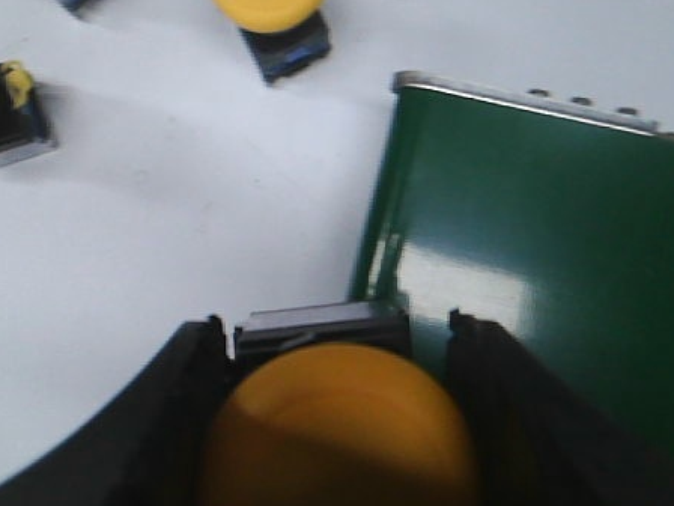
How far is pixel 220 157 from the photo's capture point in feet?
0.96

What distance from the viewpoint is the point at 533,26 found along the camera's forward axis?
11.59 inches

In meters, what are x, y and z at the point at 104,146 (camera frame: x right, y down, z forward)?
(-0.093, -0.043, 0.294)

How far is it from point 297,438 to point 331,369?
1.0 cm

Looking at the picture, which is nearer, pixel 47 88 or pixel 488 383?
pixel 488 383

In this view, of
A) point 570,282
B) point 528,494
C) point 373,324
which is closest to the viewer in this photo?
point 528,494

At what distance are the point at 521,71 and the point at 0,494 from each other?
263mm

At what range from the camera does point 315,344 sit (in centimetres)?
13.0

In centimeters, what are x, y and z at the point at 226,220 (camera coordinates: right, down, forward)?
(-4.4, -1.3, 29.4)

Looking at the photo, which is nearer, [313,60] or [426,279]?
[426,279]

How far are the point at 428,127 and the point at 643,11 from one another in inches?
5.19

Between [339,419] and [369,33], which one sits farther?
[369,33]

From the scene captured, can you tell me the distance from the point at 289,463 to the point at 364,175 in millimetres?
205

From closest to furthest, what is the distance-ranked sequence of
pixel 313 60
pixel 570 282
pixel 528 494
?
1. pixel 528 494
2. pixel 570 282
3. pixel 313 60

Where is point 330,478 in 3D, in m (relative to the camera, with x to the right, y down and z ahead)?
(-0.001, 0.029, 0.098)

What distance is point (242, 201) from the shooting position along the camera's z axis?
0.29 metres

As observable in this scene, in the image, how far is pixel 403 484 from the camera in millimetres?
99

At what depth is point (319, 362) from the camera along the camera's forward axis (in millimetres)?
104

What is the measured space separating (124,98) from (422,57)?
12.1cm

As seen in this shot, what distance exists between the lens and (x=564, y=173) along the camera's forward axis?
227 millimetres

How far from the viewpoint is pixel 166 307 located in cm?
29.5

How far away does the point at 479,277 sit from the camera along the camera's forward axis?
0.750 feet

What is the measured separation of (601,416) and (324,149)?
215mm
